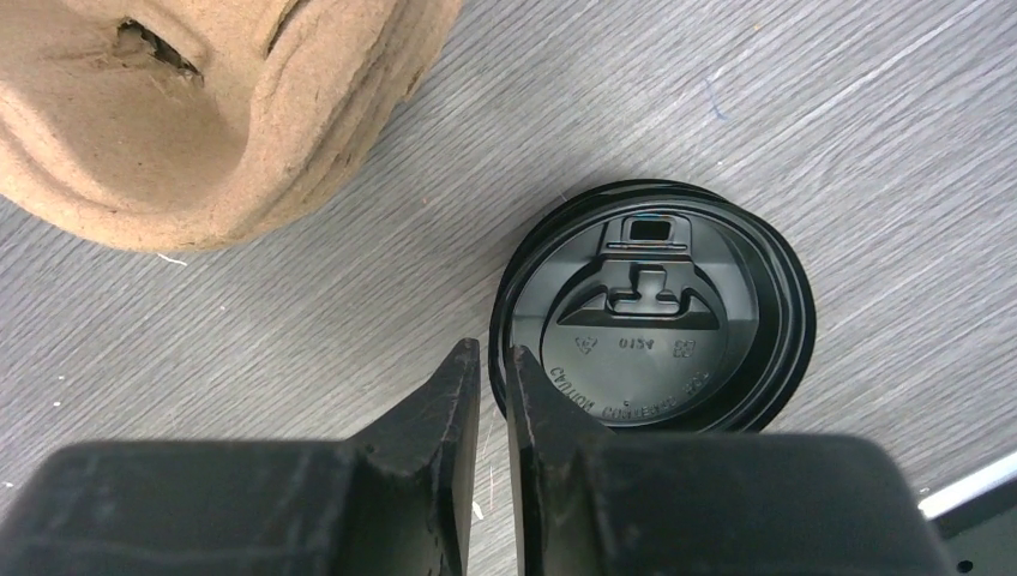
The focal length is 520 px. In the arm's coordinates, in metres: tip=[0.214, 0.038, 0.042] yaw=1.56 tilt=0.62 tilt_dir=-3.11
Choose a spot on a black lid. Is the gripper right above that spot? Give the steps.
Black lid: pixel (655, 303)
Spot straight below the gripper: (493, 344)
Offset right in the image: about 0.049 m
Offset up in the image: about 0.013 m
Image right, in the arm's axes = (cos(yaw), sin(yaw)) = (cos(1.56), sin(1.56)) = (0.011, 1.000)
Image up, in the arm's axes = (-sin(yaw), cos(yaw)) = (-1.000, 0.011)
Move = offset right * image right + offset up * image up = 0.049 * (0.011, 1.000) + 0.013 * (-1.000, 0.011) = (-0.012, 0.049) m
New position = tip + move = (0.214, 0.038) + (-0.012, 0.049) = (0.202, 0.087) m
Length of the move = sqrt((-0.012)^2 + 0.049^2) = 0.050 m
Lined up (within 0.02 m)? 0.050 >= 0.02, so no
